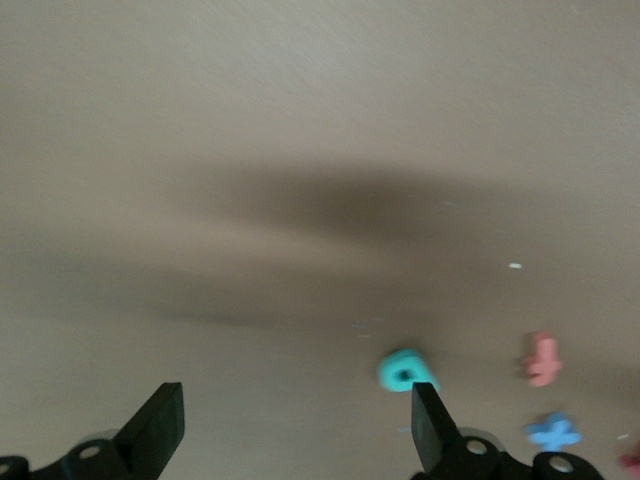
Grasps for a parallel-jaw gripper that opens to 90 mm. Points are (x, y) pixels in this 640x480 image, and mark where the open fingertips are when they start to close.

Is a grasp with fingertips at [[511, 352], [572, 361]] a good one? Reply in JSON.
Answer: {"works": true}

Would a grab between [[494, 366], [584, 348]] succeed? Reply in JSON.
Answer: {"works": true}

